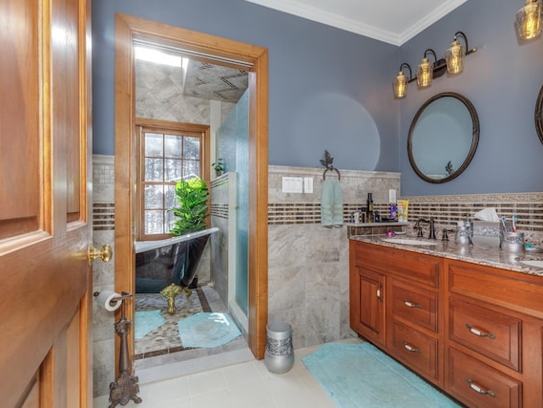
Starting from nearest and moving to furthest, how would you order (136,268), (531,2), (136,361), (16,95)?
(16,95), (531,2), (136,361), (136,268)

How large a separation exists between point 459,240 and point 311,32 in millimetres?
2013

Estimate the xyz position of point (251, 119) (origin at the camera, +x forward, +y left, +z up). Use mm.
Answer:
(2217, 155, 672)

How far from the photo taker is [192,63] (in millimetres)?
2944

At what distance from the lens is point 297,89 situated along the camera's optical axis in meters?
2.25

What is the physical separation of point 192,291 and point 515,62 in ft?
12.8

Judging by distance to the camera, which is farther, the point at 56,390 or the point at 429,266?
the point at 429,266

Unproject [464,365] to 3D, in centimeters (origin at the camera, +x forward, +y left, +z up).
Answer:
(144, -104, -87)

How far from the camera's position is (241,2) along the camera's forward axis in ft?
6.85

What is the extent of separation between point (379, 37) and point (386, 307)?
7.80ft

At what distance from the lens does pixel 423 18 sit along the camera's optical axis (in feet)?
7.60

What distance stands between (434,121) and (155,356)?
298cm

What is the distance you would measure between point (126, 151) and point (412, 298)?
2081 mm

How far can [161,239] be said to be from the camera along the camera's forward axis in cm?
402

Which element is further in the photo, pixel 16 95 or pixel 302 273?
pixel 302 273

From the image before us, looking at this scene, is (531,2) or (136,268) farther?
(136,268)

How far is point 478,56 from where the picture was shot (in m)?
1.96

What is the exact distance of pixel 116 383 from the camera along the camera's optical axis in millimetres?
1648

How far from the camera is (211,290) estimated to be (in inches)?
149

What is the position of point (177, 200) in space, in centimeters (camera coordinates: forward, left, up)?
(406, 136, 5)

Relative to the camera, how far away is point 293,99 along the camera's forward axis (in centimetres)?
224

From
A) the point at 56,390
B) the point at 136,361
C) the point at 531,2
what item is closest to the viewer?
the point at 56,390

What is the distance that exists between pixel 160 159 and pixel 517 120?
397 cm
